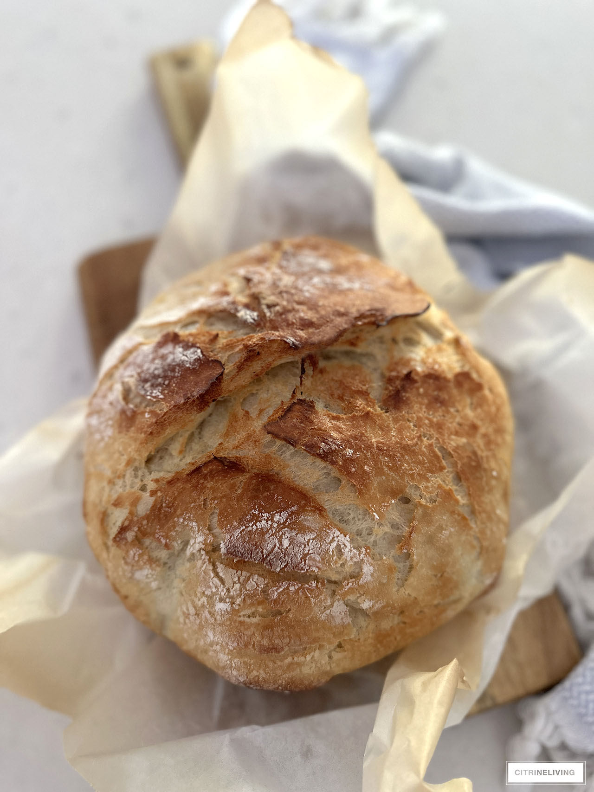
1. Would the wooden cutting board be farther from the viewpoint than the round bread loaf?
yes
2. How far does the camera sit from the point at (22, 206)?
647 mm
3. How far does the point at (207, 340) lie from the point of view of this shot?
467 mm
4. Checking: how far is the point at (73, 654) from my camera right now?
477 mm
